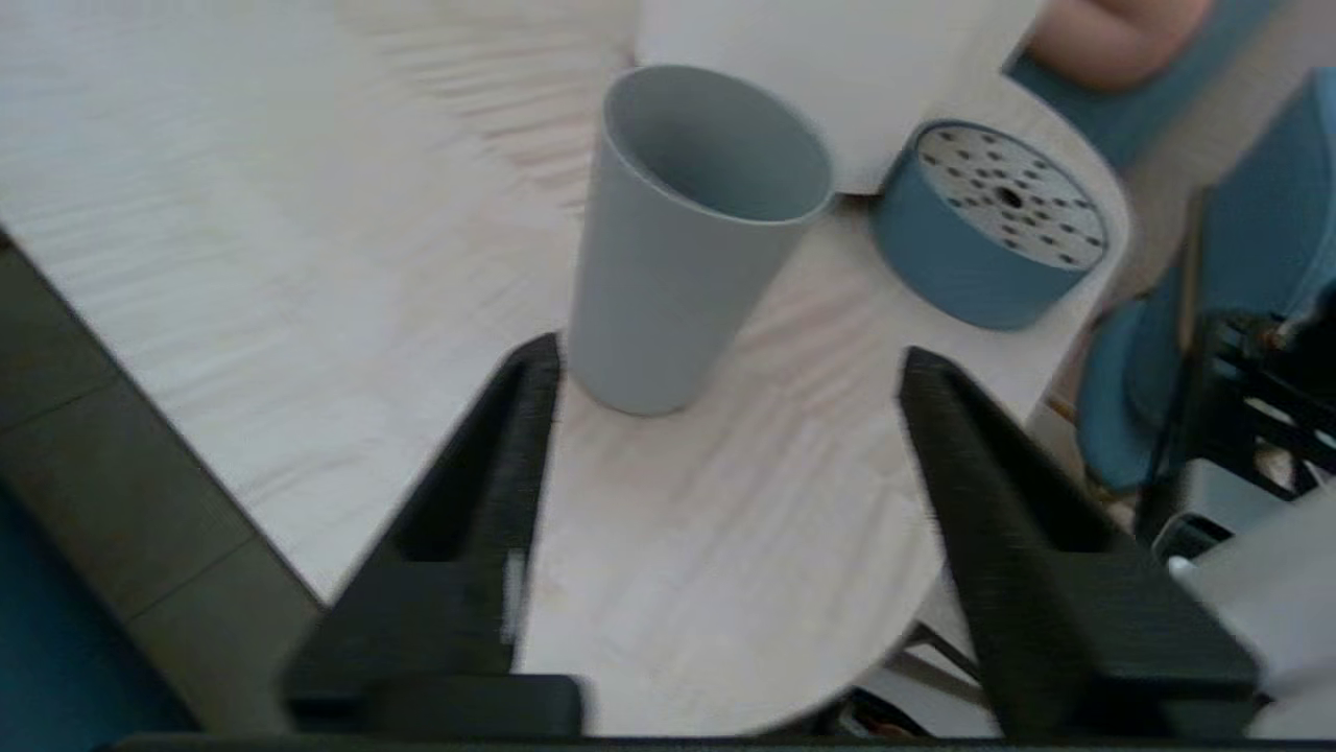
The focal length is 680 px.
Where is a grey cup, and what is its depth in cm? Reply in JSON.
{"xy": [684, 240], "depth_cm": 20.9}
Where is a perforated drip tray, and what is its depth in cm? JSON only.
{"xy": [992, 224], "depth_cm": 35.6}
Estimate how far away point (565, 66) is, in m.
0.43
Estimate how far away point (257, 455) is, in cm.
23.7
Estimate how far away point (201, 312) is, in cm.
26.4
